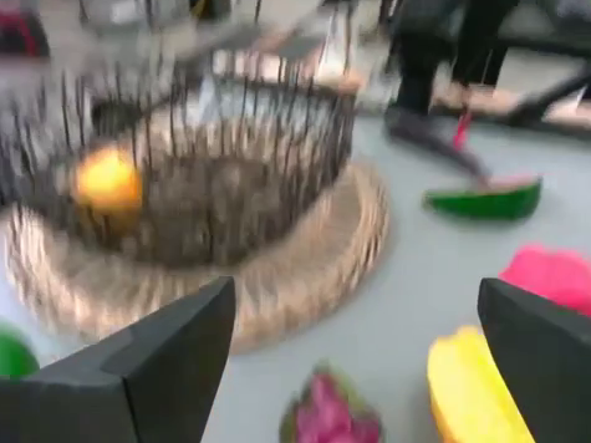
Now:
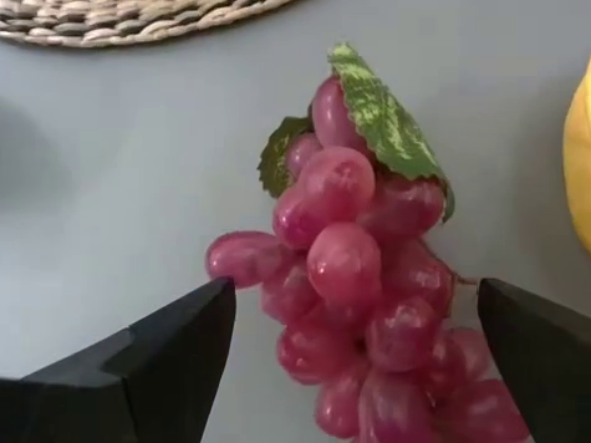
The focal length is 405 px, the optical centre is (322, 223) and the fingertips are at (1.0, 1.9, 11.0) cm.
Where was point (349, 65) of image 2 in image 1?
[329, 372]
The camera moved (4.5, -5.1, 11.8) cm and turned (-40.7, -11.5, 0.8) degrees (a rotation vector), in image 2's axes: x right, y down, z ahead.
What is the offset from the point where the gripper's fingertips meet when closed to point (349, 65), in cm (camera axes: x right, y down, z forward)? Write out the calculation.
In image 1: (329, 372)
Lens distortion: small
With the camera's turn undone = (329, 372) rotated by (40.7, 11.5, -0.8) degrees = (416, 70)
Shift in x = 416 - 349 = 67 px
Pixels from centre = 416 - 322 = 94 px
Depth = (focal length · move right - pixels from centre · move ahead) / shift = (405 · 4.5 - 94 · 11.8) / 67 = (1822.5 - 1109.2) / 67 = 713.3 / 67 = 10.6 cm
Right of the camera = (x - centre x) · depth / focal length = (349 - 322) · 10.6 / 405 = 0.7 cm
Down from the camera = (y - centre y) · depth / focal length = (65 - 223) · 10.6 / 405 = -4.1 cm
Offset = (right, down, depth) - fingertips = (0.7, -4.1, 10.6) - (1.0, 1.9, 11.0) = (-0.3, -6.0, -0.4) cm
Between the fingers? no
